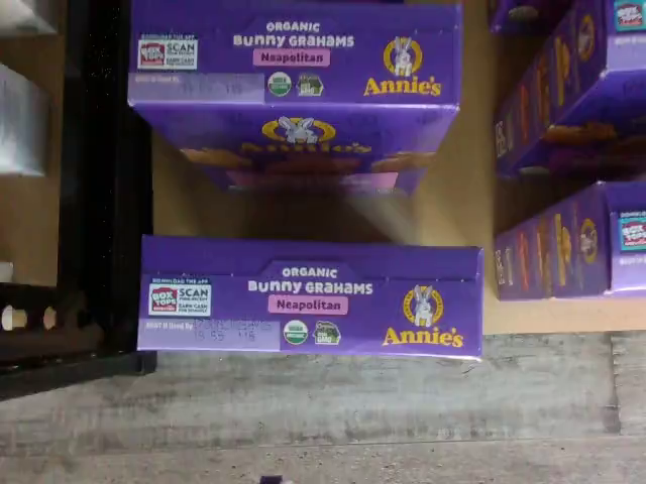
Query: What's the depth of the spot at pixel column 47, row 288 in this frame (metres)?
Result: 0.315 m
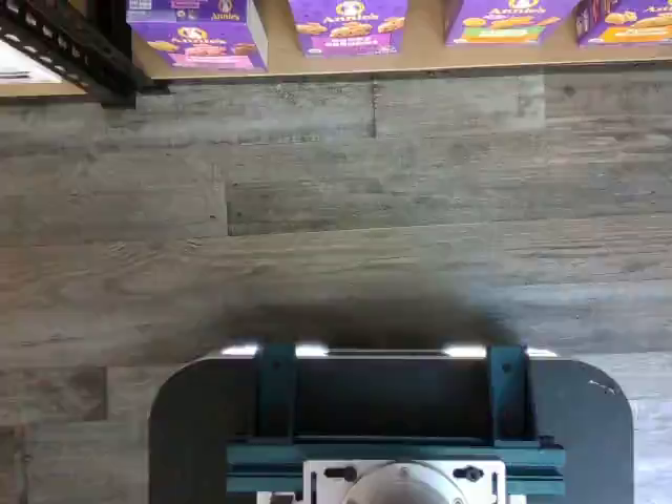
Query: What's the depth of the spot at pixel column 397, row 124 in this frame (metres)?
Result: 0.992 m
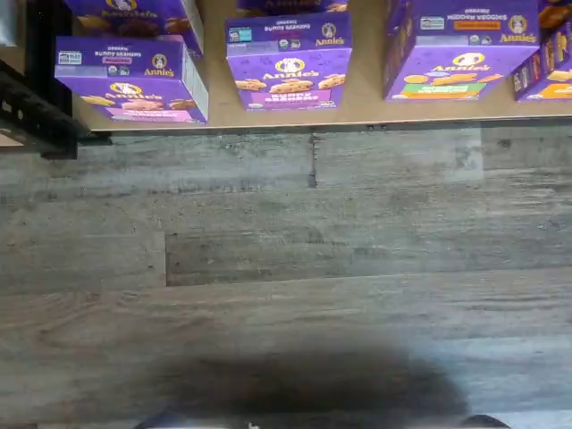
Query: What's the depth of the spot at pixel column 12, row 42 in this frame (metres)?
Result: 0.785 m
